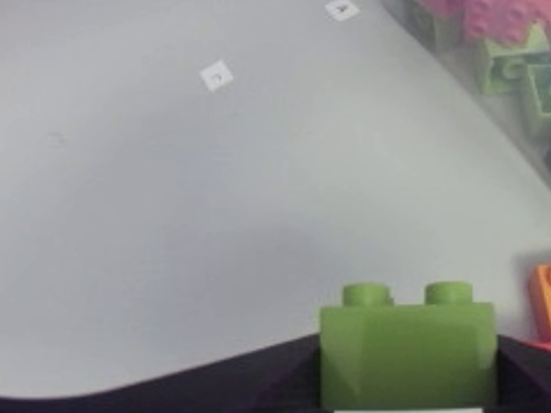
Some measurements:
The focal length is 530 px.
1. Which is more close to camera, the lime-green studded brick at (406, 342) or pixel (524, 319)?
the lime-green studded brick at (406, 342)
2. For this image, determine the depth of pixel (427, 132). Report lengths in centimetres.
24.7 centimetres
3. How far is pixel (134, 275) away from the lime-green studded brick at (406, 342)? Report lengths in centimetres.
18.6 centimetres
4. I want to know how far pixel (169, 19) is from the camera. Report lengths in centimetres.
32.7 centimetres
